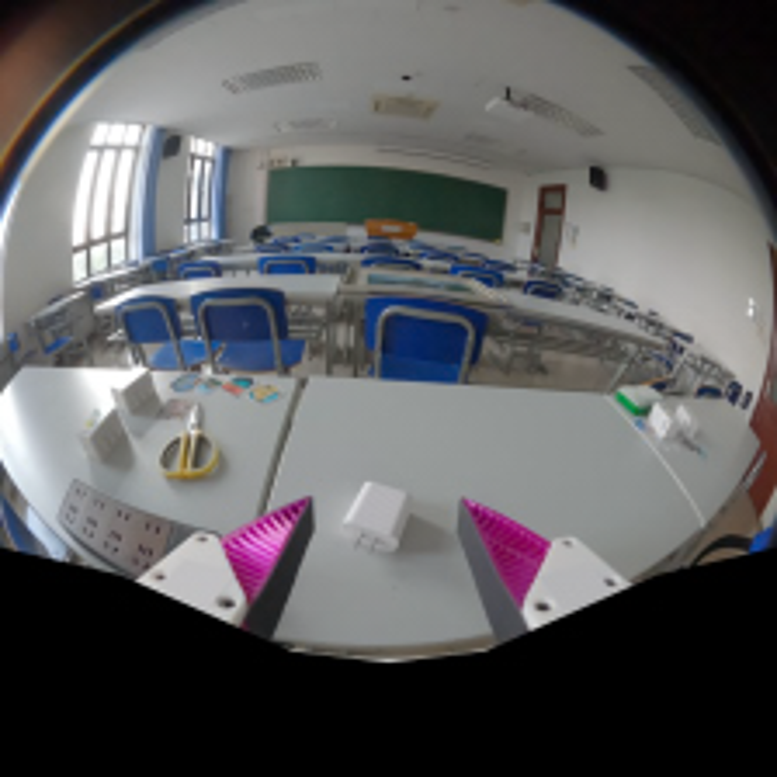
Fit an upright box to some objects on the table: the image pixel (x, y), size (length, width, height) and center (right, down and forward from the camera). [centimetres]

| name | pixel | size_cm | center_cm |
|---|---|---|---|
| white box | [379, 515] | [5.0, 4.9, 3.1] | [-0.9, 11.6, 25.0] |

